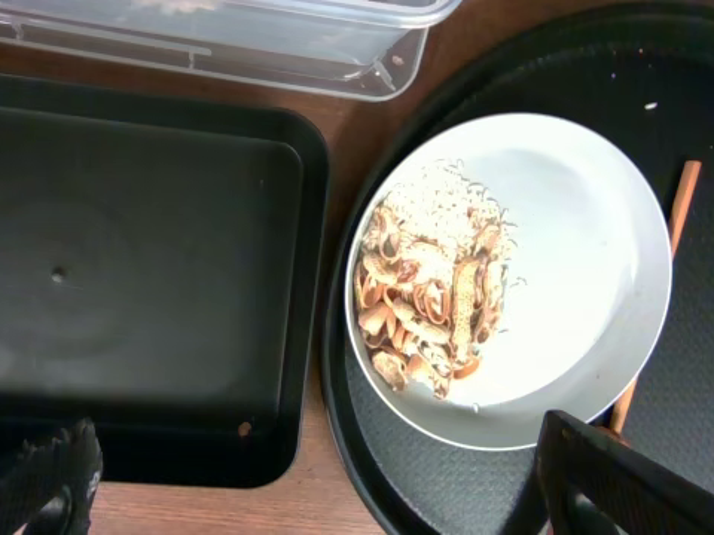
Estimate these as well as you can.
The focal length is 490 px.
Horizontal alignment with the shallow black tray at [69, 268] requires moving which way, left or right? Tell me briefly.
Left, judging by the image.

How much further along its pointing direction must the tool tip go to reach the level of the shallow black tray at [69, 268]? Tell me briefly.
The shallow black tray at [69, 268] is 0.159 meters ahead.

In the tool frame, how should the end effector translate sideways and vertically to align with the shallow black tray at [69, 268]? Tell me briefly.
Go 0.135 meters to the left and 0.040 meters down.

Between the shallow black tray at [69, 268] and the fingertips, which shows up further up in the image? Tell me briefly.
The shallow black tray at [69, 268] is further up in the image.

